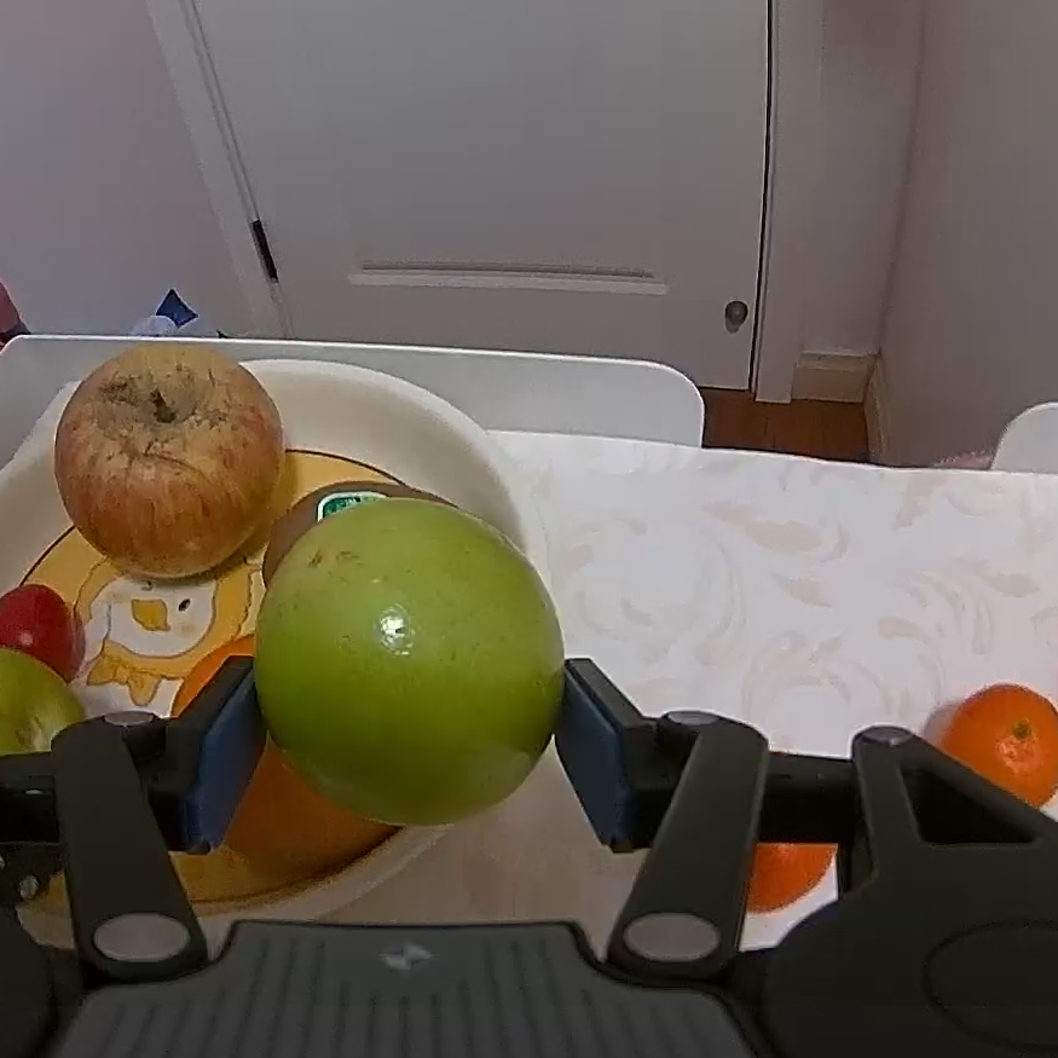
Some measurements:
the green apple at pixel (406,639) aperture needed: 1.7 inches.
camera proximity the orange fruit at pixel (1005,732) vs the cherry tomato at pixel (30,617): The orange fruit.
